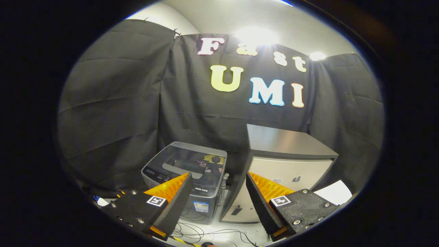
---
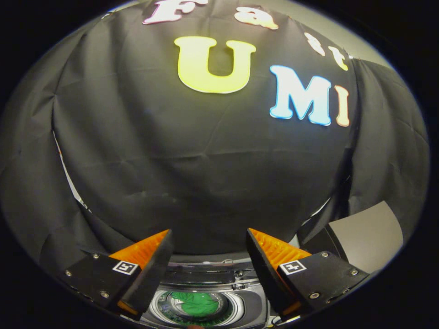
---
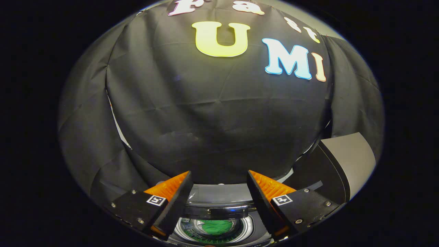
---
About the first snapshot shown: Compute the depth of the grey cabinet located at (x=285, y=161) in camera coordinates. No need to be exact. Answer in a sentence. From where the picture was taken, the grey cabinet located at (x=285, y=161) is about 0.29 m away.
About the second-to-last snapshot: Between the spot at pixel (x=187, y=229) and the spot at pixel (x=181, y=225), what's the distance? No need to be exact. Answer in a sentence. The 3D distance between the spot at pixel (x=187, y=229) and the spot at pixel (x=181, y=225) comes to 0.06 m.
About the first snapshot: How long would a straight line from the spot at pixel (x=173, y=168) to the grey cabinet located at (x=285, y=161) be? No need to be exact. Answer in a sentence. The real-world distance between the spot at pixel (x=173, y=168) and the grey cabinet located at (x=285, y=161) is approximately 0.49 m.
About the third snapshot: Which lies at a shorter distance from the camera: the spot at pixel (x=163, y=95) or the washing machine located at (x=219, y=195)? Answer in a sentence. Between the spot at pixel (x=163, y=95) and the washing machine located at (x=219, y=195), the one more in the foreground is the washing machine located at (x=219, y=195).
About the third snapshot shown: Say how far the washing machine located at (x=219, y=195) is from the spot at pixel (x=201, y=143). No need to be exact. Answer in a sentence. The spot at pixel (x=201, y=143) lies at a distance from the washing machine located at (x=219, y=195) of about 0.43 m.
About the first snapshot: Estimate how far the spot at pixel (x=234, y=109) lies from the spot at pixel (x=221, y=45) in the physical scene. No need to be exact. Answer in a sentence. Measured in 3D, the distance from the spot at pixel (x=221, y=45) to the spot at pixel (x=234, y=109) is 0.85 m.
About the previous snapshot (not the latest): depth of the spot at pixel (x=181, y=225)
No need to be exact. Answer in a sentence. The spot at pixel (x=181, y=225) has a depth from the camera of 0.72 m.
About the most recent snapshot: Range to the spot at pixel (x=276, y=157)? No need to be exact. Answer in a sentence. The estimated depth of the spot at pixel (x=276, y=157) from the camera is 0.89 m.
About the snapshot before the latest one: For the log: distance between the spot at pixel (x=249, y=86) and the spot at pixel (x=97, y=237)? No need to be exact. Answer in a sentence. The spot at pixel (x=249, y=86) and the spot at pixel (x=97, y=237) sit about 1.03 m from each other.
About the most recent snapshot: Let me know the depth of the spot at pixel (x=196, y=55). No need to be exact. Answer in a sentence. Seen from the camera, the spot at pixel (x=196, y=55) lies at a depth of 0.43 m.
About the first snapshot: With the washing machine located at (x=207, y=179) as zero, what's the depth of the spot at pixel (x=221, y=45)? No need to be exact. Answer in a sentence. The depth of the spot at pixel (x=221, y=45) minus the depth of the washing machine located at (x=207, y=179) comes out to 0.44 m.
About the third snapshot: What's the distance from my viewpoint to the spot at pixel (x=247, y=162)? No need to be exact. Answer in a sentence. Looking through the camera, the spot at pixel (x=247, y=162) is about 0.85 m away.
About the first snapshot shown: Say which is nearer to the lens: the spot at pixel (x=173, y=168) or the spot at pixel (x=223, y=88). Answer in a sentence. Looking at the spot at pixel (x=173, y=168) and the spot at pixel (x=223, y=88), the camera sits closer to the spot at pixel (x=173, y=168).
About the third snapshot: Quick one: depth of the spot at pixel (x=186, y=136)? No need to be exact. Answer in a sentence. Measured from the camera, the spot at pixel (x=186, y=136) is 0.62 m away.
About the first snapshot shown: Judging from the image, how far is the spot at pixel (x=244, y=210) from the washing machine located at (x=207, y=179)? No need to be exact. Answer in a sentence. A string stretched from the spot at pixel (x=244, y=210) to the washing machine located at (x=207, y=179) would measure 0.34 m.
